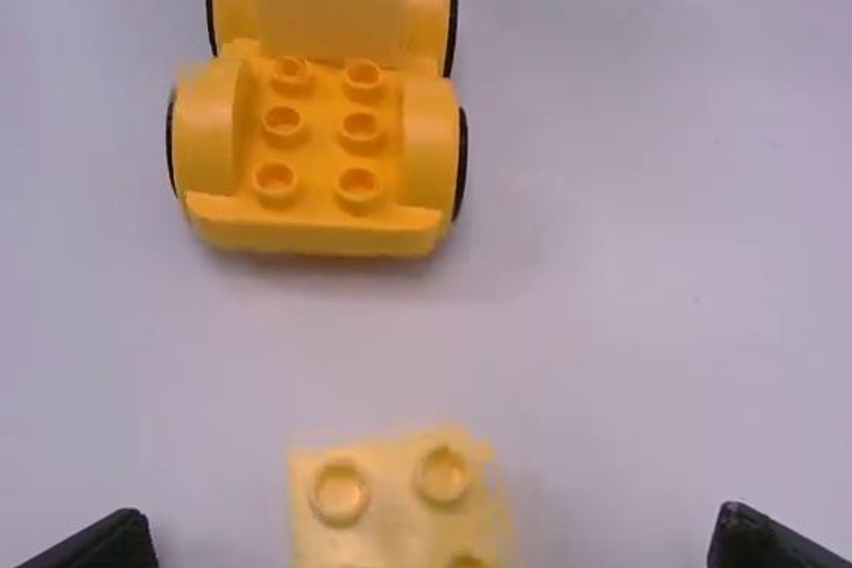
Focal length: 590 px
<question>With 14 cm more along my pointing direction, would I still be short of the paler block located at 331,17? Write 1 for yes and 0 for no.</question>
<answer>0</answer>
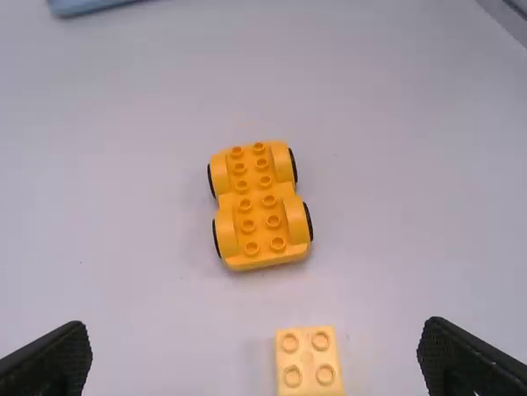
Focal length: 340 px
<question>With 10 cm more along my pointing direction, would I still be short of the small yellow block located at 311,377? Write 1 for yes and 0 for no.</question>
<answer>0</answer>
